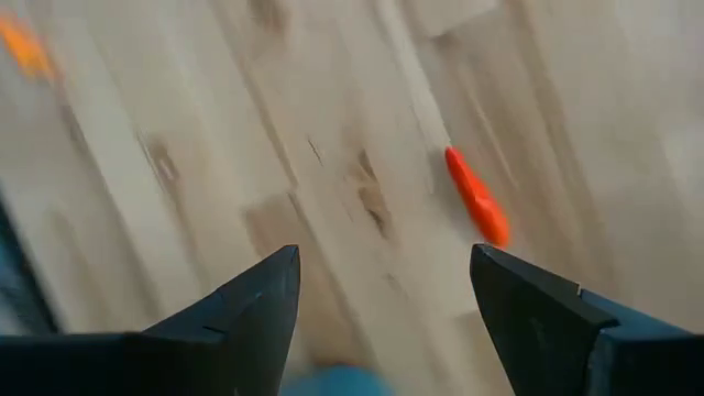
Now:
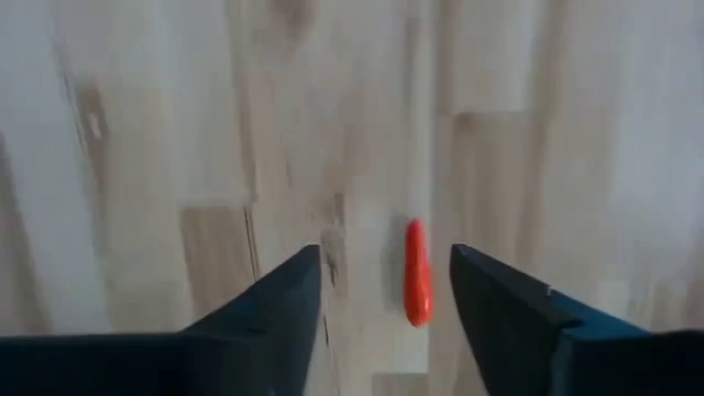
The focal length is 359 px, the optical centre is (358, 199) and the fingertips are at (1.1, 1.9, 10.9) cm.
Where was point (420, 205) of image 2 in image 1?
[438, 135]
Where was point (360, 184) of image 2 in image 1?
[376, 137]
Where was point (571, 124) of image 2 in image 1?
out of view
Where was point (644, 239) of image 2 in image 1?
out of view
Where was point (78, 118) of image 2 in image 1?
[154, 167]
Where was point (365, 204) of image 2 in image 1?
[387, 152]
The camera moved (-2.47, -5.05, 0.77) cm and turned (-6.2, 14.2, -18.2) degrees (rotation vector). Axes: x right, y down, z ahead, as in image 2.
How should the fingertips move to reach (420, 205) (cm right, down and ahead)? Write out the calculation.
In image 1: (438, 135)
Lens distortion: small
Corrected for the turn = (438, 135) rotated by (6.2, -14.2, 18.2) degrees = (372, 111)
Parallax in y = 111 - 205 = -94 px
Pixels from centre = 111 - 199 = -88 px
Depth = (focal length × move down - pixels from centre × move ahead) / parallax = (359 × (-5.05) - (-88) × 0.77) / (-94) = (-1812.95 - (-67.76)) / (-94) = -1745.19 / (-94) = 18.6 cm
Right of the camera = (x - centre x) × depth / focal length = (420 - 358) × 18.6 / 359 = 3.2 cm
Down from the camera = (y - centre y) × depth / focal length = (205 - 199) × 18.6 / 359 = 0.3 cm
Offset = (right, down, depth) - fingertips = (3.2, 0.3, 18.6) - (1.1, 1.9, 10.9) = (2.1, -1.6, 7.7) cm
Between the fingers? no
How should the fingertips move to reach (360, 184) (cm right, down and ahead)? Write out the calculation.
In image 1: (376, 137)
Lens distortion: small
Corrected for the turn = (376, 137) rotated by (6.2, -14.2, 18.2) degrees = (313, 90)
Parallax in y = 90 - 184 = -94 px
Pixels from centre = 90 - 199 = -109 px
Depth = (focal length × move down - pixels from centre × move ahead) / parallax = (359 × (-5.05) - (-109) × 0.77) / (-94) = (-1812.95 - (-83.93)) / (-94) = -1729.02 / (-94) = 18.4 cm
Right of the camera = (x - centre x) × depth / focal length = (360 - 358) × 18.4 / 359 = 0.1 cm
Down from the camera = (y - centre y) × depth / focal length = (184 - 199) × 18.4 / 359 = -0.8 cm
Offset = (right, down, depth) - fingertips = (0.1, -0.8, 18.4) - (1.1, 1.9, 10.9) = (-1.0, -2.7, 7.5) cm
Between the fingers? no
